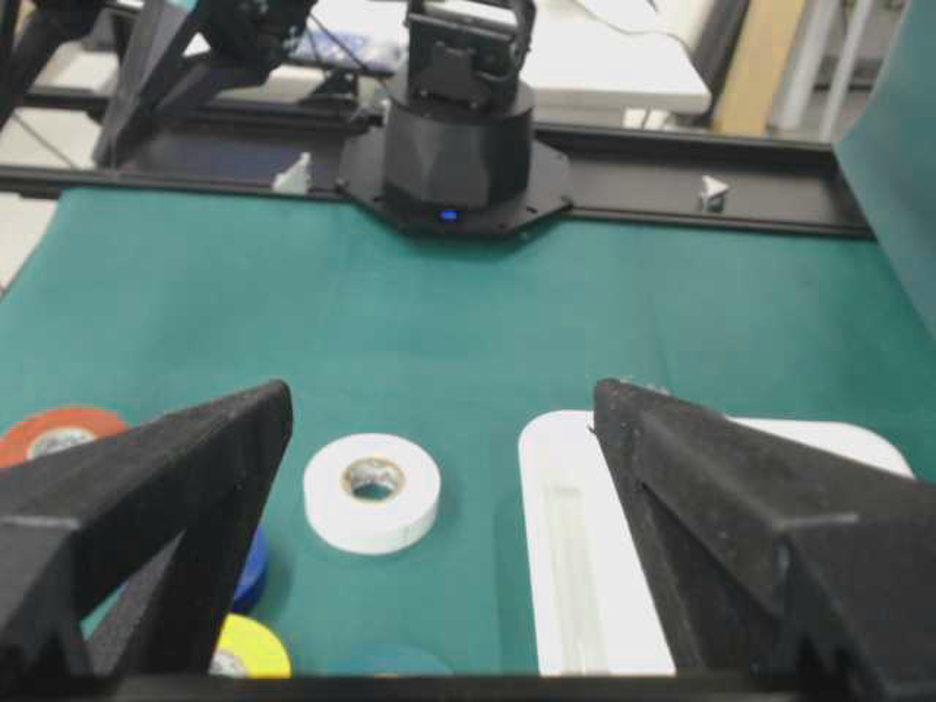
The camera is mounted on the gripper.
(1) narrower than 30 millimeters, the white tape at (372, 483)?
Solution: No
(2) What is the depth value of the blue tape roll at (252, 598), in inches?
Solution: 18 inches from the camera.
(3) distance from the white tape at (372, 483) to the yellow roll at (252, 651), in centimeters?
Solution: I'd say 13 centimeters.
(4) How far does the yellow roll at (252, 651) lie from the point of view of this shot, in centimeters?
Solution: Roughly 43 centimeters.
